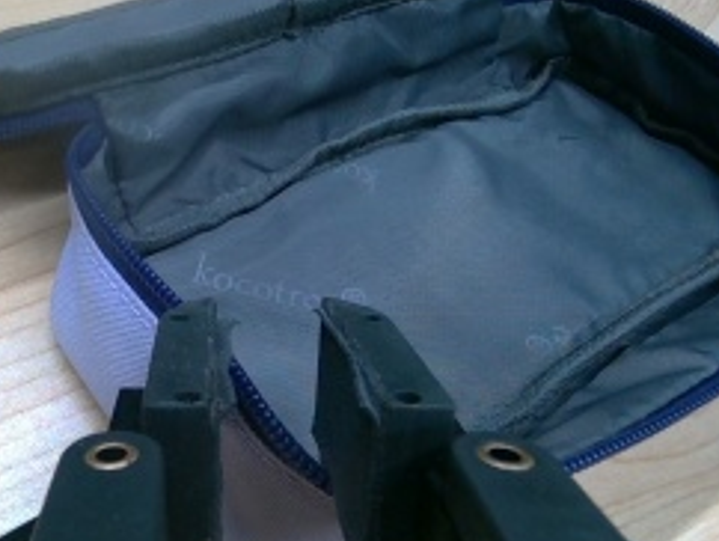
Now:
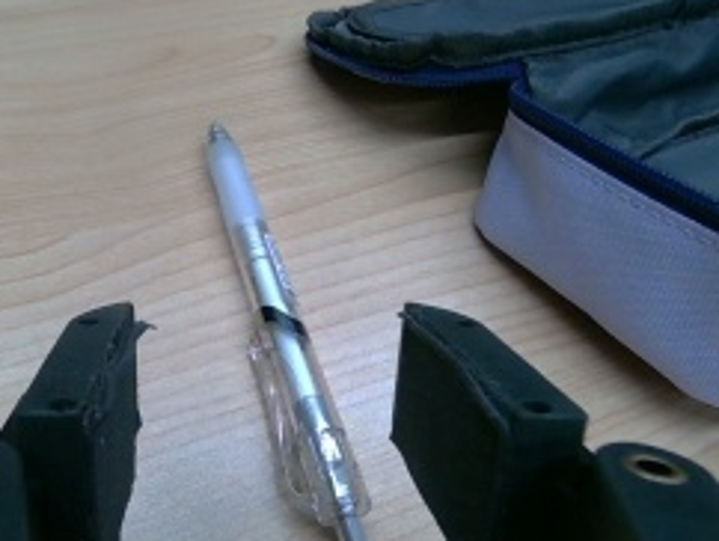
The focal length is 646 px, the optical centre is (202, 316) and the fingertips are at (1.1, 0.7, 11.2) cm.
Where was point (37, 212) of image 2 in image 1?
out of view
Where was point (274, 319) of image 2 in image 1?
out of view
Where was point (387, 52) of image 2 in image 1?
out of view
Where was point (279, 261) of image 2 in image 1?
out of view
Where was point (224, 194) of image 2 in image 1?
out of view
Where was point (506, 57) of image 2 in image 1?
[66, 97]
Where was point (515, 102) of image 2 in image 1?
[67, 161]
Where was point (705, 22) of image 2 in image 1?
[335, 27]
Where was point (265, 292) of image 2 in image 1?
out of view
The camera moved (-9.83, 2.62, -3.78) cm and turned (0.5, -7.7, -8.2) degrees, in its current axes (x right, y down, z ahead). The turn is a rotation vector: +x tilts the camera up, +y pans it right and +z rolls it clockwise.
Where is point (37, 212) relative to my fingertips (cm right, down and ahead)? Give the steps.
Same point in image 1: out of view, so can't triangulate
Estimated depth ~ 19.4 cm
Right of the camera = (x - centre x) * depth / focal length = (37 - 202) * 19.4 / 646 = -5.0 cm
Down from the camera = (y - centre y) * depth / focal length = (212 - 316) * 19.4 / 646 = -3.1 cm
Offset = (right, down, depth) - fingertips = (-5.0, -3.1, 19.4) - (1.1, 0.7, 11.2) = (-6.1, -3.8, 8.2) cm
Between the fingers? no
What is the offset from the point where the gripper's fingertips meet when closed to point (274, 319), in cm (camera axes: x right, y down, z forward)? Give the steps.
Same point in image 1: out of view, so can't triangulate
Estimated depth ~ 15.9 cm
Right of the camera = (x - centre x) * depth / focal length = (274 - 202) * 15.9 / 646 = 1.8 cm
Down from the camera = (y - centre y) * depth / focal length = (319 - 316) * 15.9 / 646 = 0.1 cm
Offset = (right, down, depth) - fingertips = (1.8, 0.1, 15.9) - (1.1, 0.7, 11.2) = (0.7, -0.6, 4.7) cm
Between the fingers? no
